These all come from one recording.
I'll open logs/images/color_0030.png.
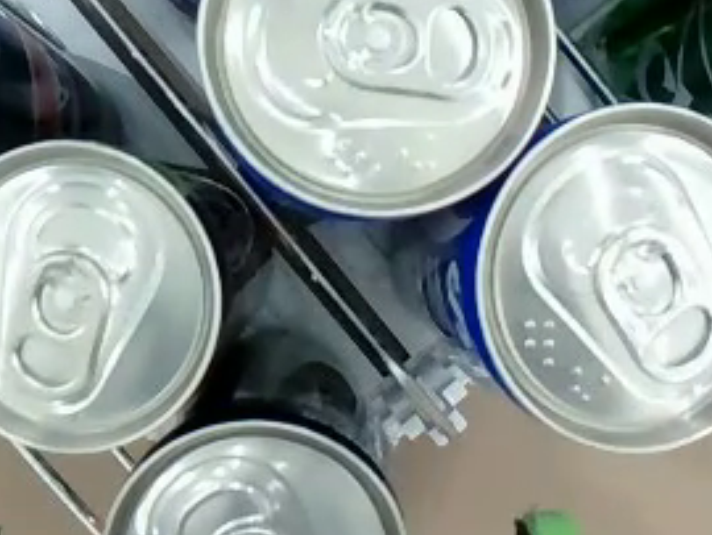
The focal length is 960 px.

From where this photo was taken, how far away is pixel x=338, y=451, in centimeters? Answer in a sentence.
I'd say 15.2 centimeters.
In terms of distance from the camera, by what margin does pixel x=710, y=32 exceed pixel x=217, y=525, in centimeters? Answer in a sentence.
It's 2.7 centimeters farther away.
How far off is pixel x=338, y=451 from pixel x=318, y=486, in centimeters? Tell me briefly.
~0.7 centimeters
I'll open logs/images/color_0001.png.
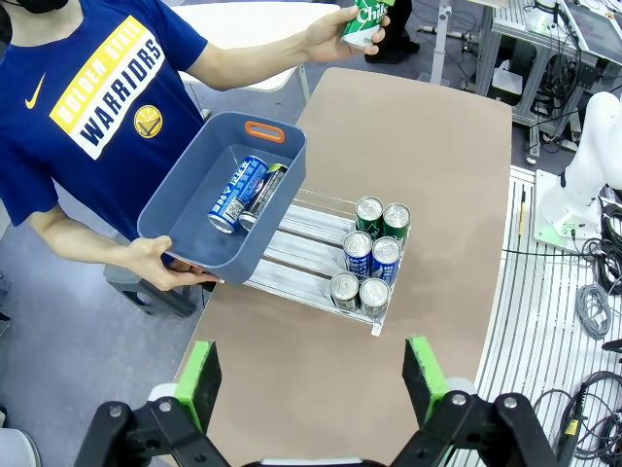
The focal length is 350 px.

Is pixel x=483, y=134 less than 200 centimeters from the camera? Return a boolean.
True
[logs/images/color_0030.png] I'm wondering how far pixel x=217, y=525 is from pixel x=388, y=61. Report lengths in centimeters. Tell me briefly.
Around 8.0 centimeters.
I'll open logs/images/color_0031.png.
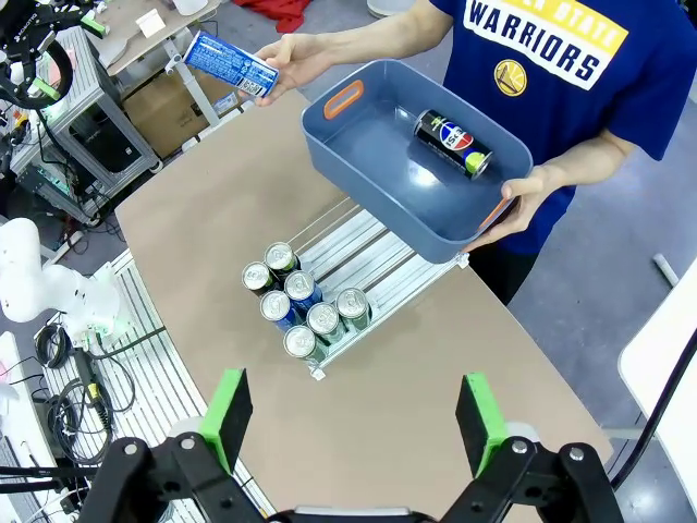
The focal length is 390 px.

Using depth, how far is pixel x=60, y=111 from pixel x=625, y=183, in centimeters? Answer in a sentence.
I get 285.2 centimeters.
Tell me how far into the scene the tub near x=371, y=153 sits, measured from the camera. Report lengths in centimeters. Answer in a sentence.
I'd say 58.7 centimeters.
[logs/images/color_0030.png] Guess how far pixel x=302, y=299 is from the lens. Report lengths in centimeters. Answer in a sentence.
It's 27.0 centimeters away.
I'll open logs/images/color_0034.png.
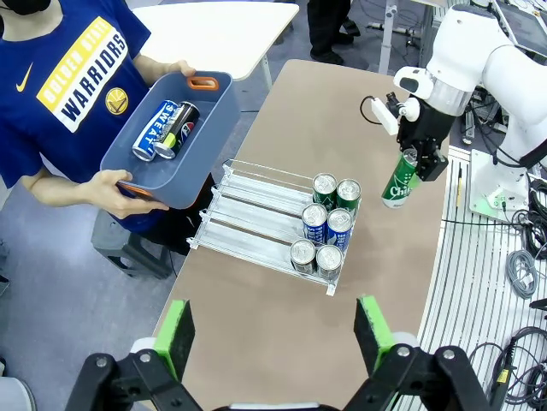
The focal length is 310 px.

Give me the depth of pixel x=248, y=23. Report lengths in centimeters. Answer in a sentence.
The depth is 121.6 centimeters.
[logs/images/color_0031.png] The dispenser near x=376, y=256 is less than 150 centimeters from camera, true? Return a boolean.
True
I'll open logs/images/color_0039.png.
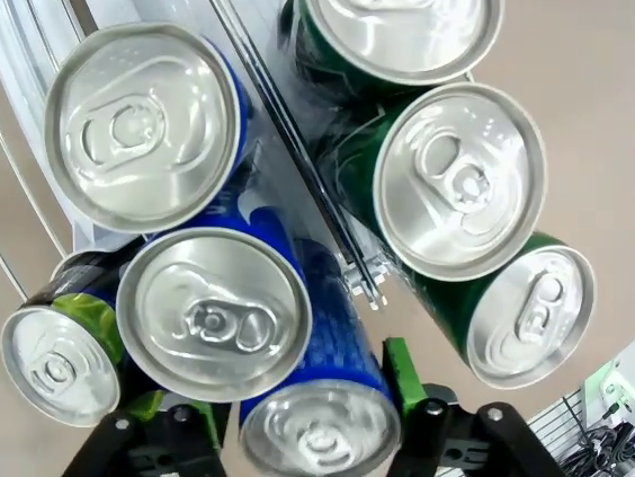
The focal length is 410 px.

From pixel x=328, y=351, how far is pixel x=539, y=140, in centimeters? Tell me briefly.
roughly 8.7 centimeters
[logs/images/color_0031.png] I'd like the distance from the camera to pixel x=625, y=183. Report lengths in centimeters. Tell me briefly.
About 173.4 centimeters from the camera.
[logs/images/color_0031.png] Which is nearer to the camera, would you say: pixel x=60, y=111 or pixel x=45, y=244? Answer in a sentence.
Pretty sure it's pixel x=60, y=111.
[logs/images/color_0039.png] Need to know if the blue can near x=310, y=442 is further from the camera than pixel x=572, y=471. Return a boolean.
False
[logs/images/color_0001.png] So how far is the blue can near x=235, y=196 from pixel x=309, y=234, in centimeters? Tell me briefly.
Just about 27.1 centimeters.
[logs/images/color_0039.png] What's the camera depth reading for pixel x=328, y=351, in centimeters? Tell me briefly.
Around 11.9 centimeters.
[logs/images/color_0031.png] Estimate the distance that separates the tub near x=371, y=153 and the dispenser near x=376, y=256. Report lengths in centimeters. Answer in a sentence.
They're about 26.1 centimeters apart.
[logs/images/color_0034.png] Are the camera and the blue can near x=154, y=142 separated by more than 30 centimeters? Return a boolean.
True
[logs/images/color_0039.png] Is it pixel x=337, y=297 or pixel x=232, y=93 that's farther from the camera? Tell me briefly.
Farther: pixel x=337, y=297
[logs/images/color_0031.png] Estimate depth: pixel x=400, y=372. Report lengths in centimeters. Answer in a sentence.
The depth is 72.1 centimeters.
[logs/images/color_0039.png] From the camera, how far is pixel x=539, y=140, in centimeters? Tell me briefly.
9.9 centimeters or so.
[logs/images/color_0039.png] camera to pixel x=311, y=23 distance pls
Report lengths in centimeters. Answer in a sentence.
It's 8.8 centimeters away.
